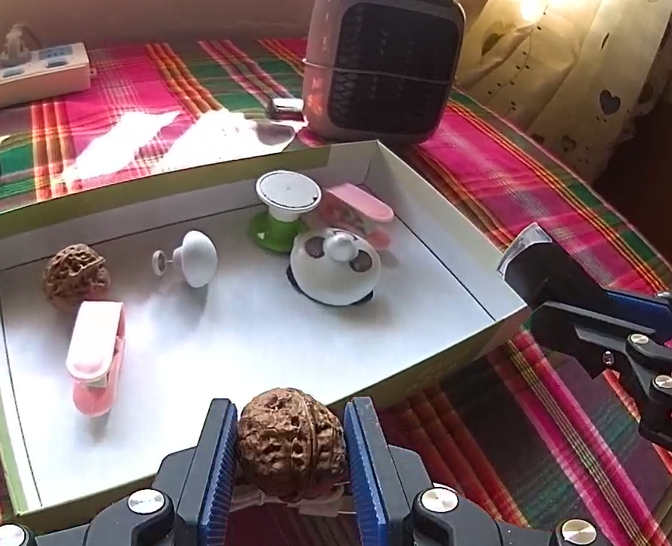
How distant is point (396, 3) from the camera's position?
28.4cm

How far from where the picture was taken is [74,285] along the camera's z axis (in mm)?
176

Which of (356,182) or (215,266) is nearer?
(215,266)

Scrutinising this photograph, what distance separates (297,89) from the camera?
423mm

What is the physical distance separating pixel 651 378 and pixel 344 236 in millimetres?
152

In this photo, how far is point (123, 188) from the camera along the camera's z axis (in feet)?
0.70

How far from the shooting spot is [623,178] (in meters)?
0.91

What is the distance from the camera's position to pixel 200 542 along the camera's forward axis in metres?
0.07

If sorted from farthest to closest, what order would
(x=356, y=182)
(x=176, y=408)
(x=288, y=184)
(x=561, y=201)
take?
1. (x=561, y=201)
2. (x=356, y=182)
3. (x=288, y=184)
4. (x=176, y=408)

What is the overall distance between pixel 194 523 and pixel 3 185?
0.27 meters

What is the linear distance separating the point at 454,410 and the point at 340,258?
0.298 ft

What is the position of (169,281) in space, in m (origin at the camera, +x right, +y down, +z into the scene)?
(-0.080, 0.004, 0.216)

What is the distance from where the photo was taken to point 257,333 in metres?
0.21

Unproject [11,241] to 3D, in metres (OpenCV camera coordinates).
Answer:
(-0.157, -0.017, 0.188)

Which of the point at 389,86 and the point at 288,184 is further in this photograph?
the point at 389,86

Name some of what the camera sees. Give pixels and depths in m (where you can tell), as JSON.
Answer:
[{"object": "brown walnut", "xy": [291, 445], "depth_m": 0.100}, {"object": "green box", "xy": [449, 366]}]

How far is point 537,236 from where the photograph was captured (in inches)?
7.20

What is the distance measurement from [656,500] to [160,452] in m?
0.25
